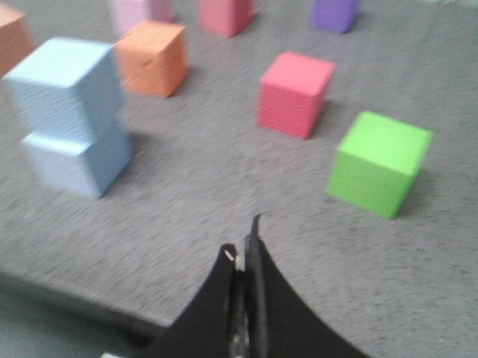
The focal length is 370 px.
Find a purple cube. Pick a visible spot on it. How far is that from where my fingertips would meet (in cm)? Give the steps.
Where the fingertips would meet: pixel (246, 271), depth ≈ 11.7 cm
Purple cube: pixel (332, 15), depth ≈ 55.5 cm
Ahead = object depth - fingertip depth = 55.5 - 11.7 = 43.8 cm
Right of the fingertips ≈ 14.1 cm
Down from the fingertips ≈ -26.5 cm
Straight-line distance = sqrt(ahead^2 + right^2 + down^2) = sqrt(43.8^2 + 14.1^2 + (-26.5)^2) = 53.1 cm
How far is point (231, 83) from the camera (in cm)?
47.9
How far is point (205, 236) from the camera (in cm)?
32.1
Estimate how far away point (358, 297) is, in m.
0.283
